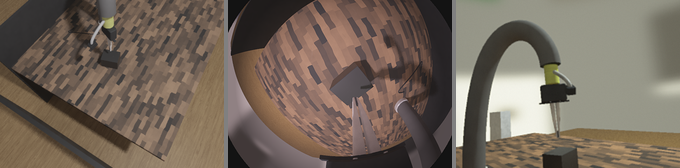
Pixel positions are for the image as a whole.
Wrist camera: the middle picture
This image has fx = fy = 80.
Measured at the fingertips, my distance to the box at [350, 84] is 5 centimeters.
